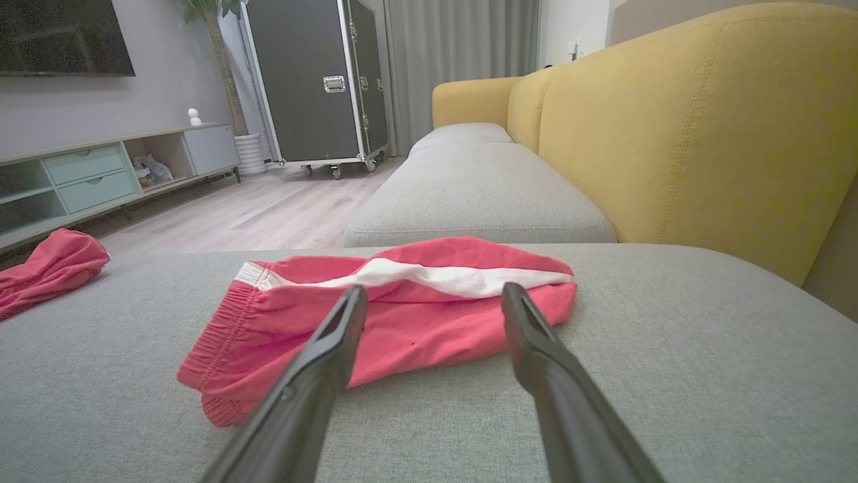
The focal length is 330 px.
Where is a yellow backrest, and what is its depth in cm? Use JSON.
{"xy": [698, 131], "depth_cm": 48.7}
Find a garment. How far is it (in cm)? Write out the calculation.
Position in the image: (433, 324)
Opposite edges: (186, 358), (553, 259)
Size in pixels = sqrt((553 - 186)^2 + (358 - 259)^2) = 380 px
Physical size ≈ 29.2 cm
Depth = focal length * physical size / size in pixels = 330 * 29.2 / 380 = 25.4 cm
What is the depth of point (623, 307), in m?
0.304
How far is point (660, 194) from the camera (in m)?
0.557
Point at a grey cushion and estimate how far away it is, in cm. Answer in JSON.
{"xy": [478, 190], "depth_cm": 75.7}
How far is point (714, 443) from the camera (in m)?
0.187
